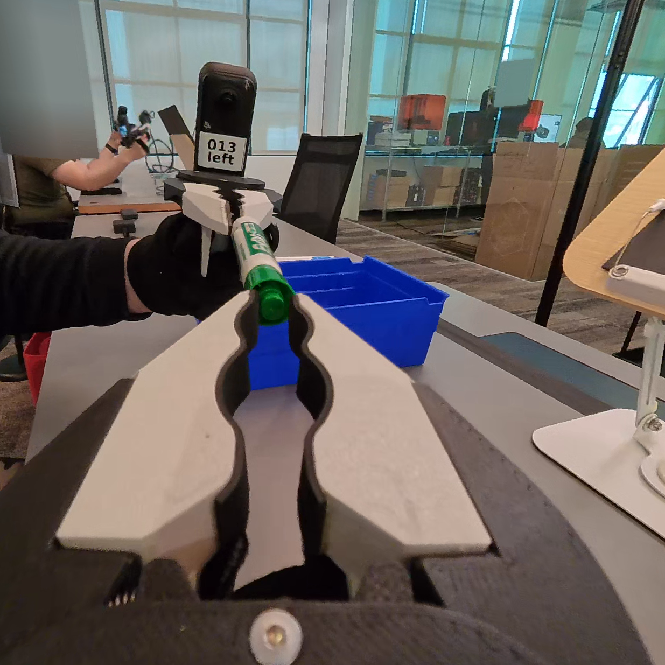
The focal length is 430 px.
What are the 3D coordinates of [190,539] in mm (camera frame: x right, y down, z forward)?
(-22, 32, 64)

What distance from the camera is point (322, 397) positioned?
0.10m

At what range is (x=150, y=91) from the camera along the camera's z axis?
178.84 inches

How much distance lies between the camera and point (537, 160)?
10.823ft

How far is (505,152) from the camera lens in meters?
3.52

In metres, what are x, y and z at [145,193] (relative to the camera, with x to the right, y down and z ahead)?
(-0.926, -0.678, 2.021)

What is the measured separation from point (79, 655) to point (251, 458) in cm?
37.2

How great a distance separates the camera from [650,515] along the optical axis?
1.269ft

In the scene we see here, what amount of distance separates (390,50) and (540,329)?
548.5 cm

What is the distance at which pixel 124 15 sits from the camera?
4195mm

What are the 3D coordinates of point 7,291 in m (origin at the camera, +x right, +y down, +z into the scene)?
(-0.300, -0.038, 0.360)

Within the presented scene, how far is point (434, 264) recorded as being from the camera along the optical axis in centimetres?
384.6

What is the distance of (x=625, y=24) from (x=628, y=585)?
194.8 centimetres

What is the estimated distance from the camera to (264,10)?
4779 mm

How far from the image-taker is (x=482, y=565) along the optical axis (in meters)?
0.06
